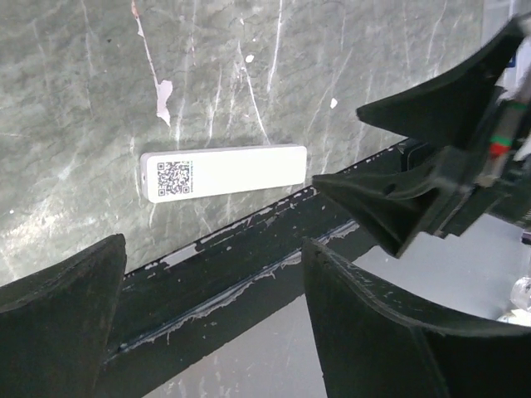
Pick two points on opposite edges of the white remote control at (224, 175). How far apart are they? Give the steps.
Real size: about 3.6 cm
Edges: (223, 149), (225, 193)
Size in pixels = sqrt((225 - 223)^2 + (193 - 149)^2) = 44 px
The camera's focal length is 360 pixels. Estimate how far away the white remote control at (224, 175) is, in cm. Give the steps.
Depth = focal length * real size / size in pixels = 360 * 3.6 / 44 = 29.5 cm
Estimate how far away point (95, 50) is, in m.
0.240
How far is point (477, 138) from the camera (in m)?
0.204
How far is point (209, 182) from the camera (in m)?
0.283
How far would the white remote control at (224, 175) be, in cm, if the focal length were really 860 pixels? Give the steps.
Depth = focal length * real size / size in pixels = 860 * 3.6 / 44 = 70.4 cm
